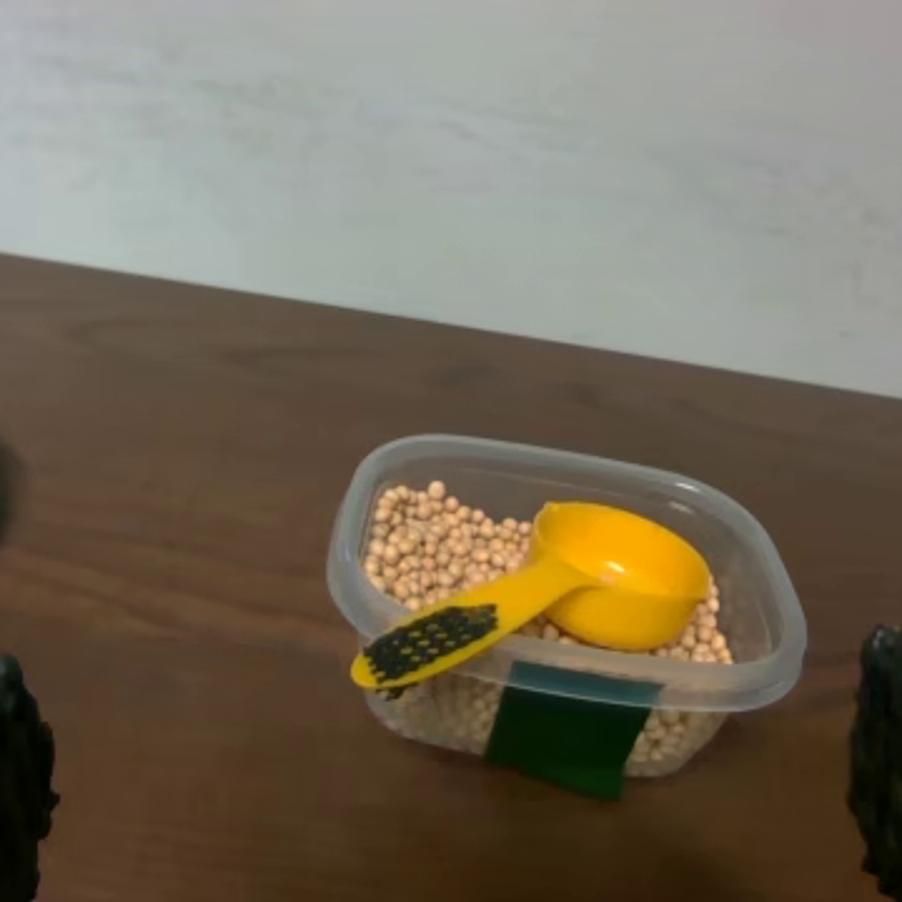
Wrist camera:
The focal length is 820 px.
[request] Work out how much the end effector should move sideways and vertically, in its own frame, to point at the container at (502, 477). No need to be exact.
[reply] Right by 1 in / down by 3 in.
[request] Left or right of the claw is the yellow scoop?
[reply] Right.
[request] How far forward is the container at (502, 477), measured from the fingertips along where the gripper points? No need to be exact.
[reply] 9 in.
